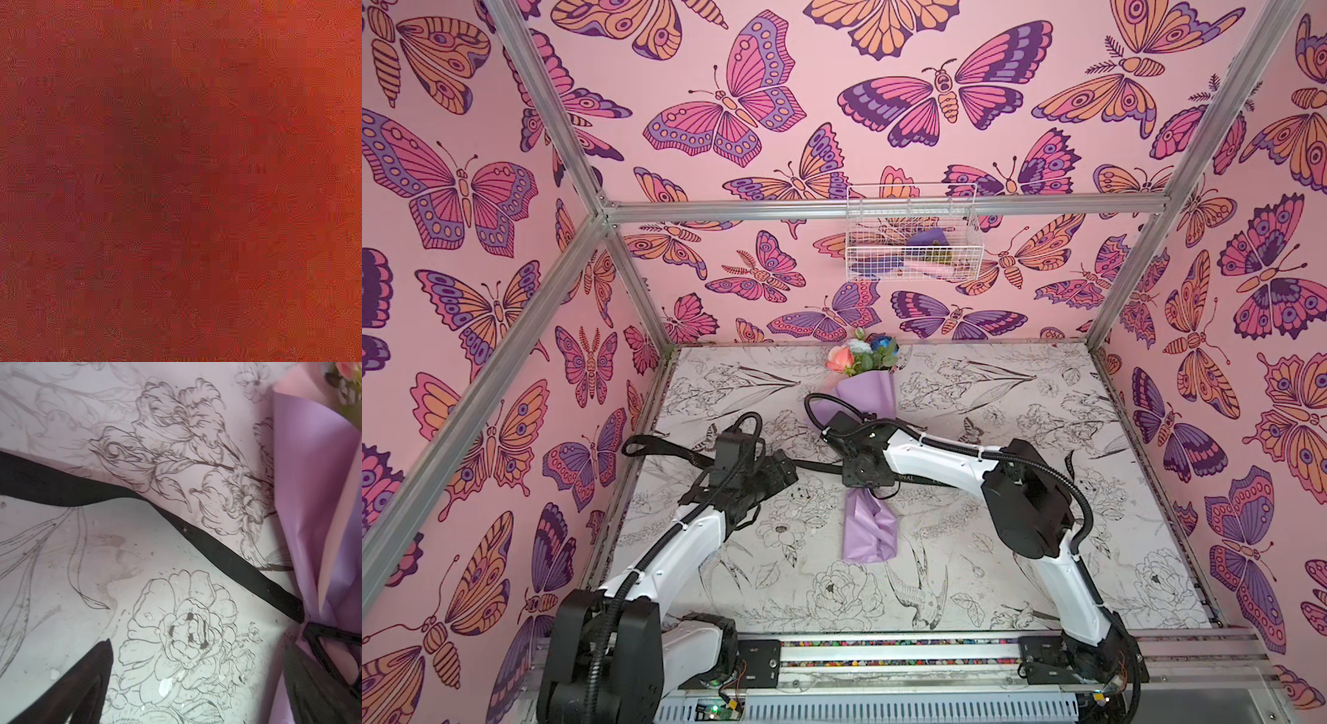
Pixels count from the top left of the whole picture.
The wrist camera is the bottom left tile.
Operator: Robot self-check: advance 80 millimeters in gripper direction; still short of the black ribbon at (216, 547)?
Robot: yes
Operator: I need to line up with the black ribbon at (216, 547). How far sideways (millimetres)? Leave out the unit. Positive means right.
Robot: 21
